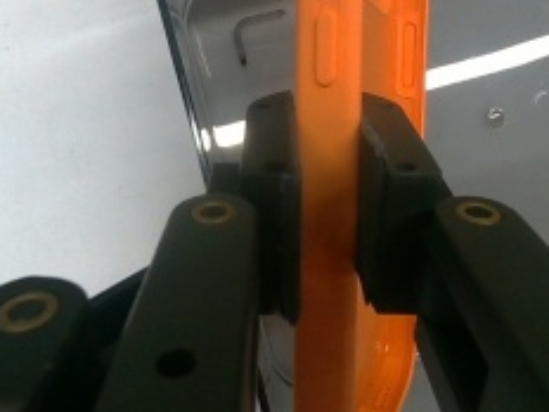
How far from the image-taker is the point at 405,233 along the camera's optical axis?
8.5 cm

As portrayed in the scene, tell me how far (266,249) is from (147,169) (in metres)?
0.120

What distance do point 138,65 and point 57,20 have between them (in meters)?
0.036

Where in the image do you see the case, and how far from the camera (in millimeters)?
(332, 112), 94 millimeters

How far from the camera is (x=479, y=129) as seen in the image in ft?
0.667

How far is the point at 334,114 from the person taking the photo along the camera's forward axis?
9.4 centimetres

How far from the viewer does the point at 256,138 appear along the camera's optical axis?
0.096 metres

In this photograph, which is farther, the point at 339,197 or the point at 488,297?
the point at 339,197

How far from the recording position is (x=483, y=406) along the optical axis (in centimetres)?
6.4

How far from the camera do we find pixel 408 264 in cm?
8.8

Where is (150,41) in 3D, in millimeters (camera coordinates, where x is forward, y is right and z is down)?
(199, -49, -64)

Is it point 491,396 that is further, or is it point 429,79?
point 429,79

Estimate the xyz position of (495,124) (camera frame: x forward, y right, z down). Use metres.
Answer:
(0.204, 0.089, -0.033)

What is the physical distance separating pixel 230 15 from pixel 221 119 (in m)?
0.042

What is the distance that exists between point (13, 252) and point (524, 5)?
0.225 m

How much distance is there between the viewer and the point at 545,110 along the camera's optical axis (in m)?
0.206

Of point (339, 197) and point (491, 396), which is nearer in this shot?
point (491, 396)

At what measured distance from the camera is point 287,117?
0.103 m
